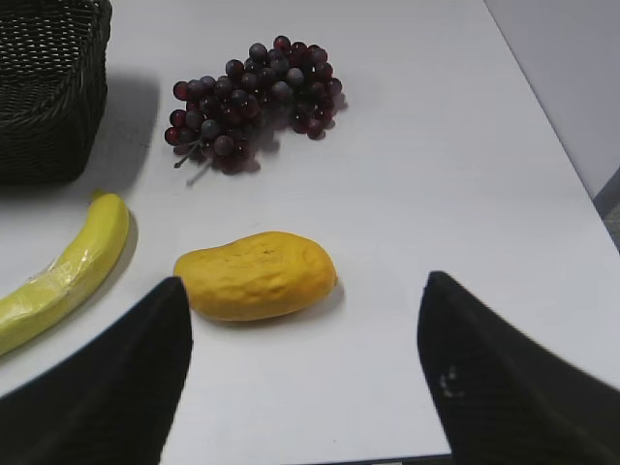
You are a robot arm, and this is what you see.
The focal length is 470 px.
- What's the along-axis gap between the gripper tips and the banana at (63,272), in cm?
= 20.2
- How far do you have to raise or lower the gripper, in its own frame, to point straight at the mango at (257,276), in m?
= 0.098 down
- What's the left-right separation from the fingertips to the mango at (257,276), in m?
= 0.031 left
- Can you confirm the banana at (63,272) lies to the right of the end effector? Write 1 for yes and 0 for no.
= 0
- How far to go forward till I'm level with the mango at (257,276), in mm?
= 177
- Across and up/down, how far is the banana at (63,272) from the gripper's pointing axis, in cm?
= 17.2 left, then 10.7 down
